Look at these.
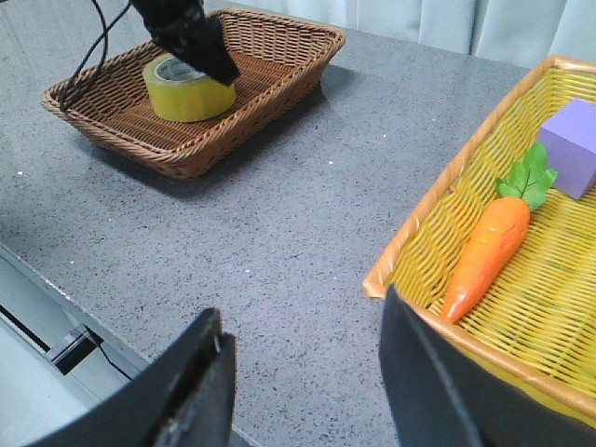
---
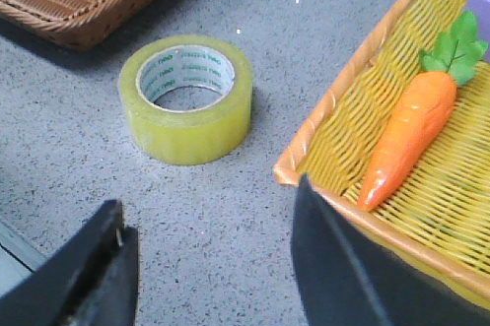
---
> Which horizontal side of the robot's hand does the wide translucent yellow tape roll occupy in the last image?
left
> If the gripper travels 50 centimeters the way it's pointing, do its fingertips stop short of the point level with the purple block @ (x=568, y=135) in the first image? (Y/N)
N
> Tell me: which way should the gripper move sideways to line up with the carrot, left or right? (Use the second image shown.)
right
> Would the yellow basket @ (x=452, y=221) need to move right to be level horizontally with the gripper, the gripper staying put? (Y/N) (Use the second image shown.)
N
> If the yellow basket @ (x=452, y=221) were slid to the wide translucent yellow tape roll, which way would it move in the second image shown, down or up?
up
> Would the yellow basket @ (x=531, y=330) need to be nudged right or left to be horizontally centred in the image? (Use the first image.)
left
